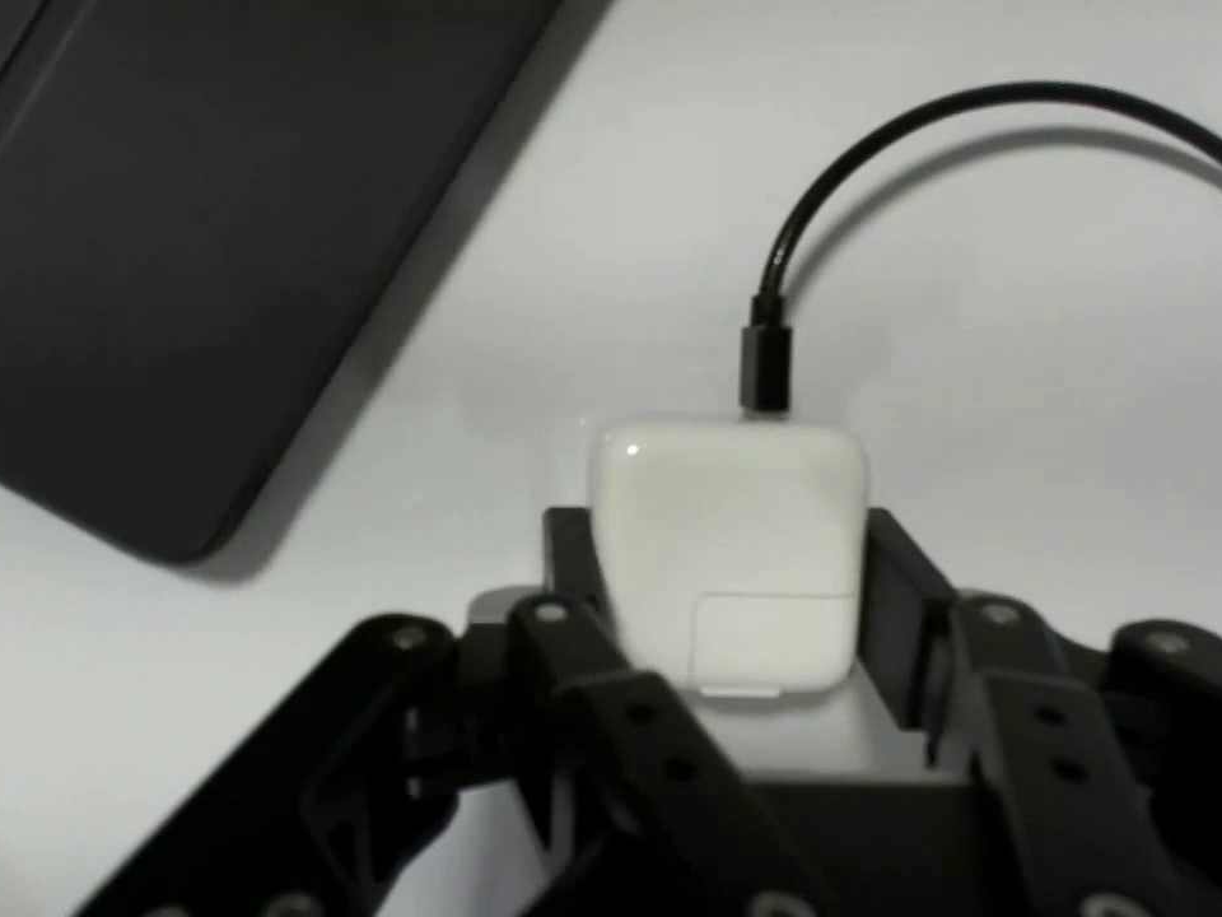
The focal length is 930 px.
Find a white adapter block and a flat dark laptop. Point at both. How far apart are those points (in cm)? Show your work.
White adapter block: at (721, 510), depth ≈ 14.6 cm
Flat dark laptop: at (124, 256), depth ≈ 15.4 cm
Offset across the image ≈ 10.5 cm
Depth offset = 15.4 − 14.6 = 0.8 cm
Distance = √(offset across the image² + depth offset²) = √(10.5² + 0.8²) = 10.5 cm
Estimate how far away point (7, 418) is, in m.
0.154
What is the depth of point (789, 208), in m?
0.180
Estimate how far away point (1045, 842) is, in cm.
7.7
